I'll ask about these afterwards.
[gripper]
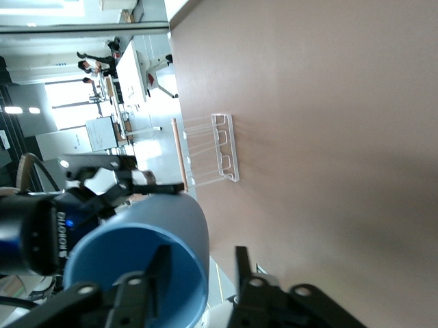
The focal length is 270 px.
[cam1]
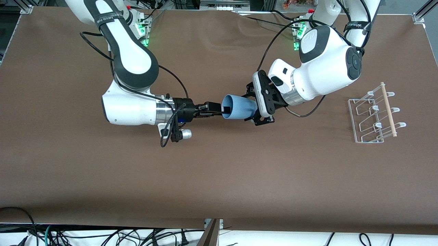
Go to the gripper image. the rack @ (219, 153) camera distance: 0.986 m.
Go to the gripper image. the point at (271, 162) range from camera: 0.703 m.
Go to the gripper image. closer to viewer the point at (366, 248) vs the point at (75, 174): The point at (75, 174).
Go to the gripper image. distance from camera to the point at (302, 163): 0.592 m.
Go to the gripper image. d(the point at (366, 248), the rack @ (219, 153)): 0.601 m.
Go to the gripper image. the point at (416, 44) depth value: 0.335 m.
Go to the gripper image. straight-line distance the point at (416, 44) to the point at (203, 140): 0.837 m.
